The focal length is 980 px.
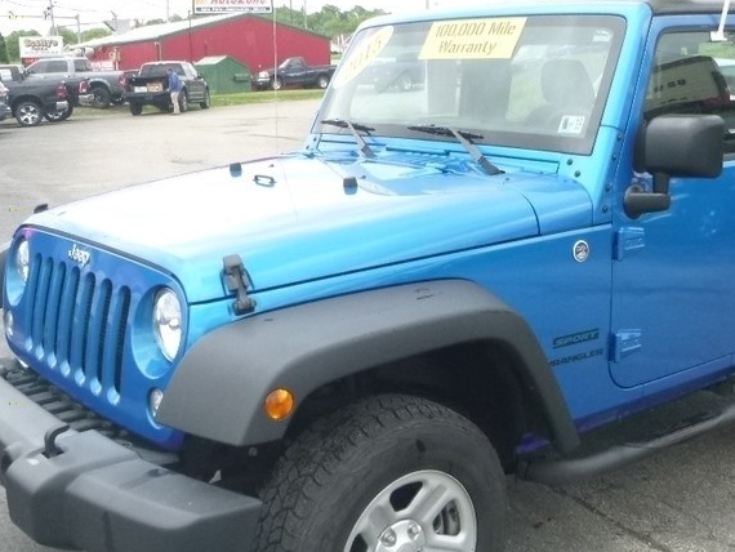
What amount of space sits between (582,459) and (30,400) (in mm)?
1789

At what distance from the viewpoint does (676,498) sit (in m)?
4.01

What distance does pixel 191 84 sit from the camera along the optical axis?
32.2 metres

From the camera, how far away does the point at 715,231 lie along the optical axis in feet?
11.7

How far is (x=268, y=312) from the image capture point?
8.40 ft

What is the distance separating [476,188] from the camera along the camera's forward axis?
10.2ft

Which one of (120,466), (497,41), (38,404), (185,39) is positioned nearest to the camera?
(120,466)

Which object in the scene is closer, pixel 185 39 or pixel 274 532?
pixel 274 532

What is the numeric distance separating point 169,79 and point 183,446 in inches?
1170

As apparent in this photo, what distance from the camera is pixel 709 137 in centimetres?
303

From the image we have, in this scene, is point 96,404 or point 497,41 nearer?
point 96,404

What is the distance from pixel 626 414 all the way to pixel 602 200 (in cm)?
85

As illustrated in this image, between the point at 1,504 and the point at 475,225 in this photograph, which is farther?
the point at 1,504

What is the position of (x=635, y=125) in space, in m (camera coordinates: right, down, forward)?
(0.89, -0.50, 3.24)

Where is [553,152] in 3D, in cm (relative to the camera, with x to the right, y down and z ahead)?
(63, -42, 329)

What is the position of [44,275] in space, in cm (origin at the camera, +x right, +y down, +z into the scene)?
(-106, 0, 327)

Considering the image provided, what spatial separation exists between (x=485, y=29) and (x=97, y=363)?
189 cm

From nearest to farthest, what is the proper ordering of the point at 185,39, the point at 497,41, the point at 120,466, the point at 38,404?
the point at 120,466 → the point at 38,404 → the point at 497,41 → the point at 185,39

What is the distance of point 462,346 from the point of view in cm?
299

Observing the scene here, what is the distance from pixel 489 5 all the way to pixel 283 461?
2138 millimetres

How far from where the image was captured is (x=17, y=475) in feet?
8.53

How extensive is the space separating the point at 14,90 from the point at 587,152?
92.5 feet

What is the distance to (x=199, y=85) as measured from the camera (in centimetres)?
3286
